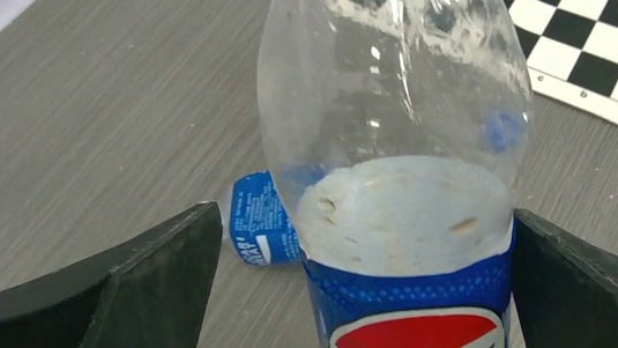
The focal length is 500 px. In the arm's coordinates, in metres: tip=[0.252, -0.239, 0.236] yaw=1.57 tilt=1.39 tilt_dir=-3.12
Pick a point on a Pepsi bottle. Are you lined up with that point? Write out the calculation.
Pepsi bottle: pixel (394, 69)
Where the gripper would land if lowered vertically: (357, 216)
Error right in the picture ~ 0.016 m
Error up in the picture ~ 0.000 m
Picture right, in the arm's axes = (cos(yaw), sin(yaw)) = (cos(1.57), sin(1.57)) = (0.001, 1.000)
Picture up, in the arm's axes = (-sin(yaw), cos(yaw)) = (-1.000, 0.001)
Move = error right * picture right + error up * picture up = 0.016 * (0.001, 1.000) + 0.000 * (-1.000, 0.001) = (0.000, 0.016) m
New position = tip + move = (0.252, -0.239) + (0.000, 0.016) = (0.252, -0.223) m
Distance to move = sqrt(0.000**2 + 0.016**2) = 0.016 m
Lined up (within 0.02 m)? 0.016 < 0.02, so yes
